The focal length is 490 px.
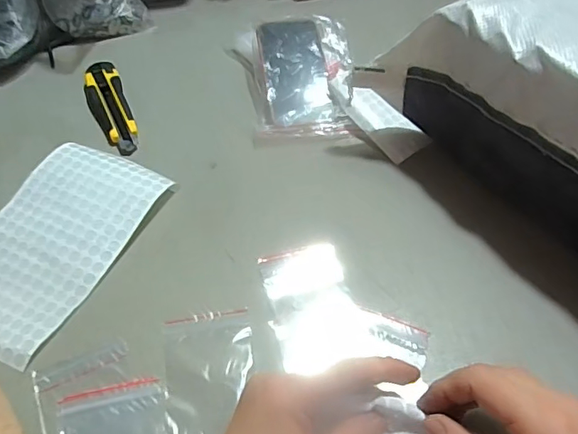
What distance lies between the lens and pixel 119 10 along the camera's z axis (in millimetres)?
653

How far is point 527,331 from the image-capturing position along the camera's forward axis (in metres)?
0.39

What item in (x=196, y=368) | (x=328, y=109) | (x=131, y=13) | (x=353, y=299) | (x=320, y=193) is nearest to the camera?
(x=196, y=368)

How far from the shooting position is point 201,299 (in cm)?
41.2

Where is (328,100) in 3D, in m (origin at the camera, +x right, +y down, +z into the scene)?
(0.044, -0.129, 0.550)

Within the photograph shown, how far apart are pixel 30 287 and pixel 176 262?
0.12 m

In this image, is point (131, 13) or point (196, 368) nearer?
point (196, 368)

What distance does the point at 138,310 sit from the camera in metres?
0.40

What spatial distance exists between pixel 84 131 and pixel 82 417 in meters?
0.32

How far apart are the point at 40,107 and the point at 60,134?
0.160 feet

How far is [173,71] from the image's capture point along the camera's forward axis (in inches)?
24.16

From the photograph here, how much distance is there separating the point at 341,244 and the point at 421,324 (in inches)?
3.84

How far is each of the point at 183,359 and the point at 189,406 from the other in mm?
37

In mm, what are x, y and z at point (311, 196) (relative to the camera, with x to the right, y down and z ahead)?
(23, -20, 489)

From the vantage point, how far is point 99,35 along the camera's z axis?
655mm

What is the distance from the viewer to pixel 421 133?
528mm

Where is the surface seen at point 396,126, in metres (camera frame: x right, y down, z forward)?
(0.116, -0.098, 0.536)

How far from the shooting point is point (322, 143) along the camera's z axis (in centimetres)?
53.1

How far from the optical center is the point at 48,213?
1.473 feet

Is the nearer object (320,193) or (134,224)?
(134,224)

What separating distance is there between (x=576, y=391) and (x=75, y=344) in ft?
1.24

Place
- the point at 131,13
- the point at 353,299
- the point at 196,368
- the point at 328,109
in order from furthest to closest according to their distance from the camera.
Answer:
the point at 131,13 → the point at 328,109 → the point at 353,299 → the point at 196,368

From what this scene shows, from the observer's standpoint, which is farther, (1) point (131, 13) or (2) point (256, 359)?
(1) point (131, 13)
